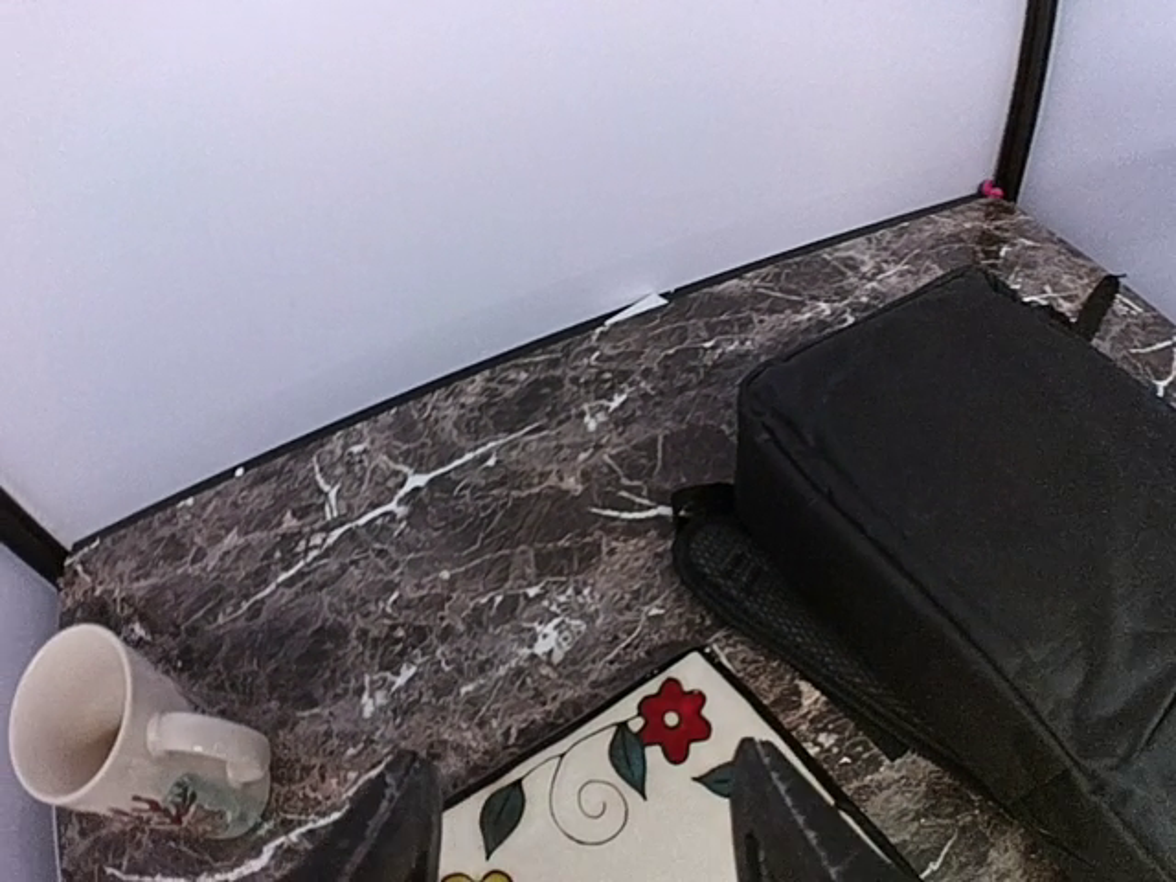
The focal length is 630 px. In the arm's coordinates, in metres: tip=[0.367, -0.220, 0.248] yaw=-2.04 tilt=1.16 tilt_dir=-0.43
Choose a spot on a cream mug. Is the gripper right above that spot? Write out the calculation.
Cream mug: pixel (79, 761)
Where the gripper would land: (638, 866)
Error right in the image ≈ -0.277 m
Error up in the image ≈ 0.012 m
Image right, in the arm's axes = (cos(yaw), sin(yaw)) = (cos(-2.04), sin(-2.04)) = (-0.452, -0.892)
Image up, in the arm's axes = (-sin(yaw), cos(yaw)) = (0.892, -0.452)
Move = error right × image right + error up × image up = -0.277 × (-0.452, -0.892) + 0.012 × (0.892, -0.452) = (0.136, 0.242) m
Target = tip + move = (0.367, -0.220) + (0.136, 0.242) = (0.503, 0.022) m
Distance to move = √(0.136² + 0.242²) = 0.278 m
Lined up (within 0.02 m)? 0.278 ≥ 0.02, so no
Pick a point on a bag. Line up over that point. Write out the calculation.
Bag: pixel (958, 476)
Where the gripper would land: (638, 866)
Error right in the image ≈ 0.178 m
Error up in the image ≈ 0.151 m
Image right, in the arm's axes = (cos(yaw), sin(yaw)) = (cos(-2.04), sin(-2.04)) = (-0.452, -0.892)
Image up, in the arm's axes = (-sin(yaw), cos(yaw)) = (0.892, -0.452)
Move = error right × image right + error up × image up = 0.178 × (-0.452, -0.892) + 0.151 × (0.892, -0.452) = (0.054, -0.227) m
Target = tip + move = (0.367, -0.220) + (0.054, -0.227) = (0.421, -0.447) m
Distance to move = √(0.054² + (-0.227)²) = 0.233 m
Lined up before moving (within 0.02 m)? 0.233 ≥ 0.02, so no
